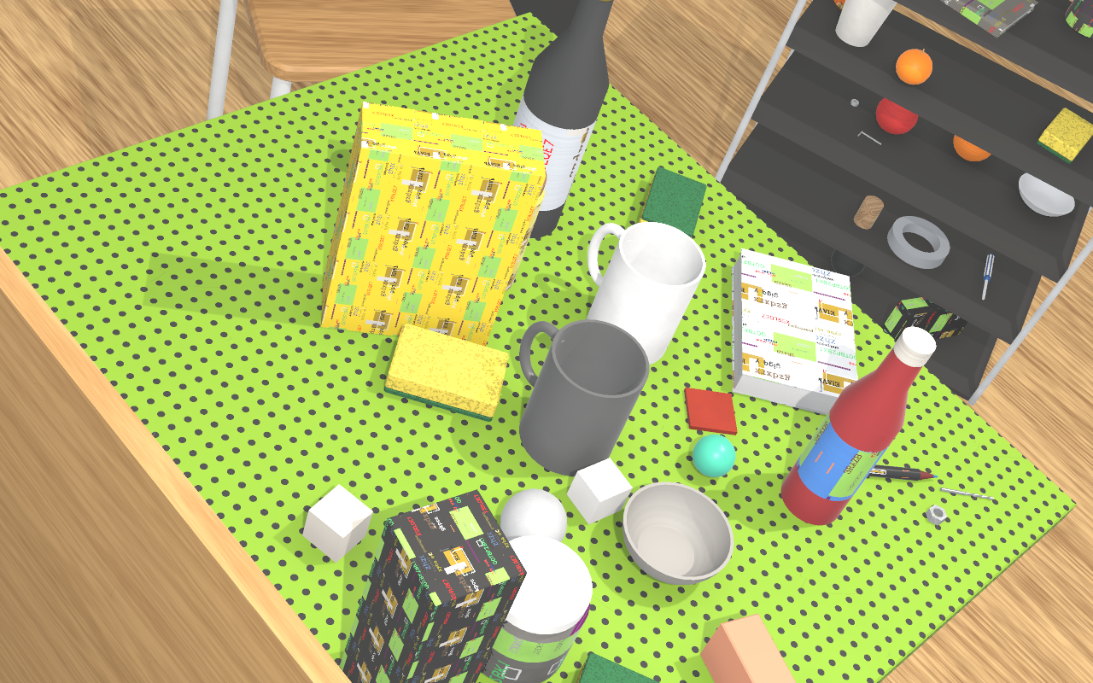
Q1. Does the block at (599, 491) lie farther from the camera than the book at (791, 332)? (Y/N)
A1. N.

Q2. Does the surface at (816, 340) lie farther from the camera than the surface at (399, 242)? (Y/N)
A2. Y.

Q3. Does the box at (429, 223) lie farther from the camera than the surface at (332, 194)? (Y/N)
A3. N.

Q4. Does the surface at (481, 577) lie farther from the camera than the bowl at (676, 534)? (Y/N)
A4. N.

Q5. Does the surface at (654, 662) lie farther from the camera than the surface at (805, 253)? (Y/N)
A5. N.

